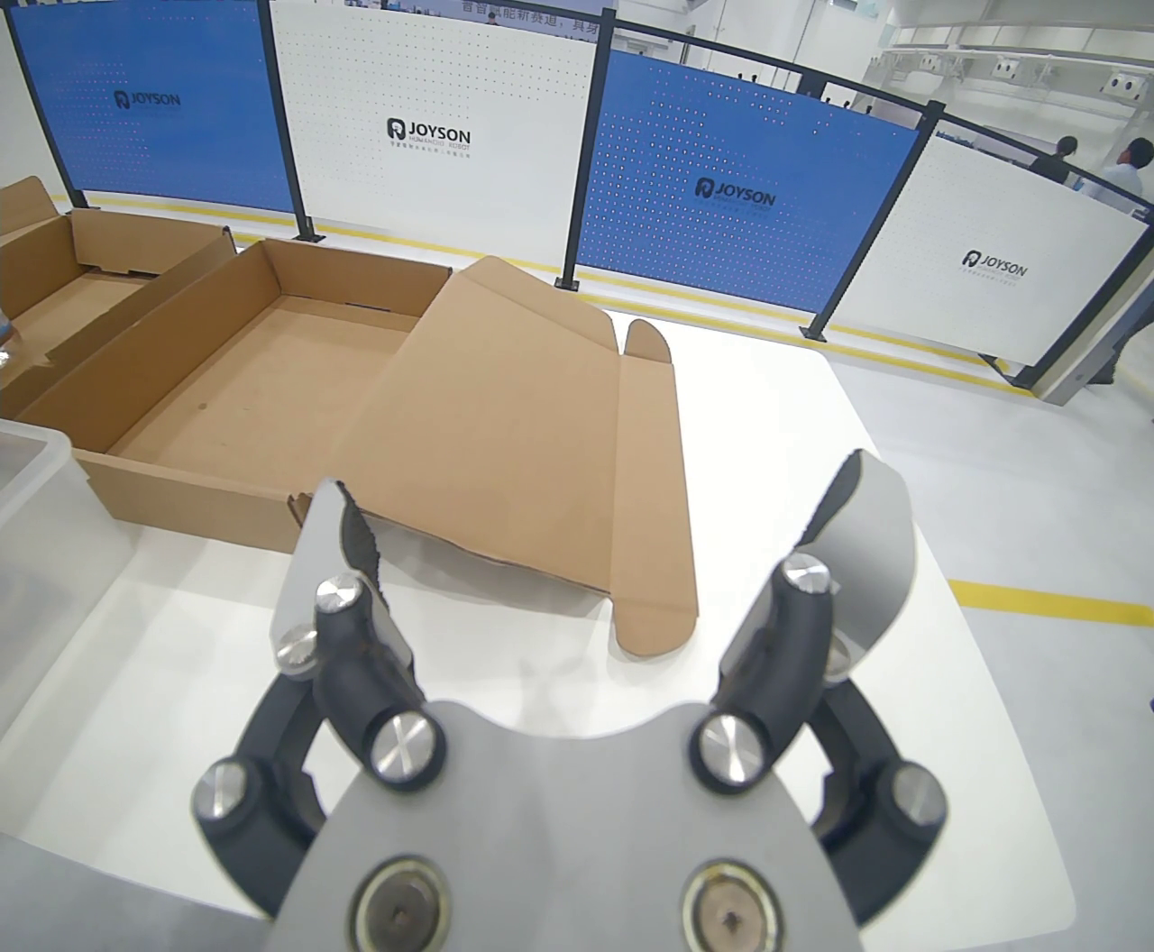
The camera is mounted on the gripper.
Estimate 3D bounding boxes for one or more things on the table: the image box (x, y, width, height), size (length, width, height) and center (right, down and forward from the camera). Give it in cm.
open brown cardboard box: [20, 241, 677, 414], [52.4, 36.2, 6.7], [-15.3, -8.8, 37.6] cm

